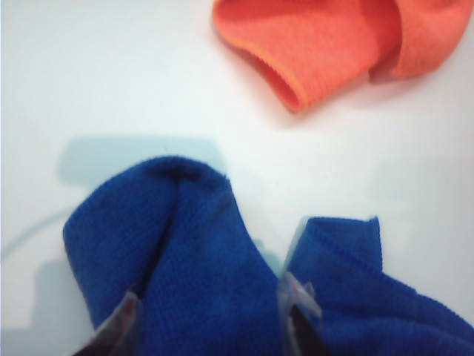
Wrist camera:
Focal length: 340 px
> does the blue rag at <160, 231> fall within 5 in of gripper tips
Yep.
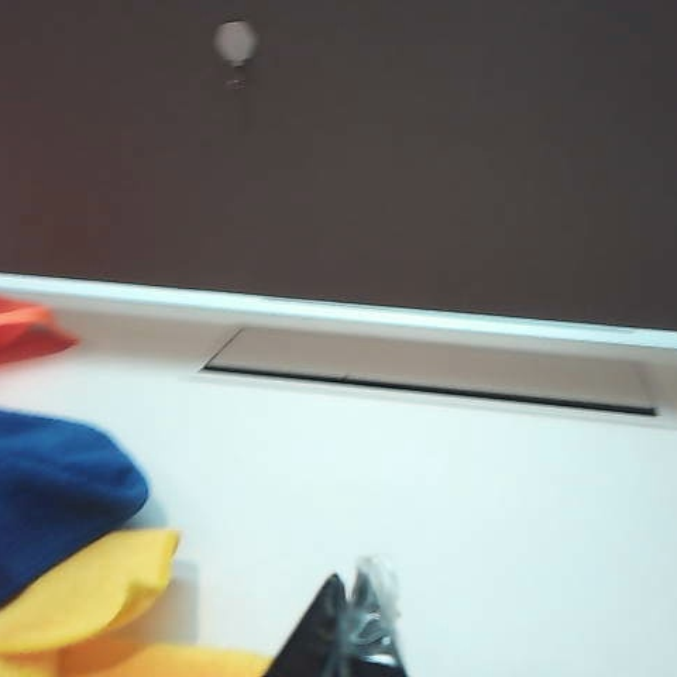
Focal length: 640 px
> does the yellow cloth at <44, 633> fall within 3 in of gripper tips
Nope.
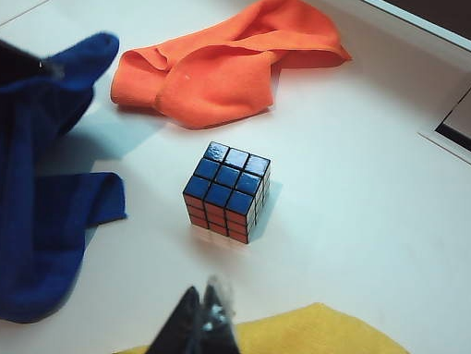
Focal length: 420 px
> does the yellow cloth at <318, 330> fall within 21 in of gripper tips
Yep.
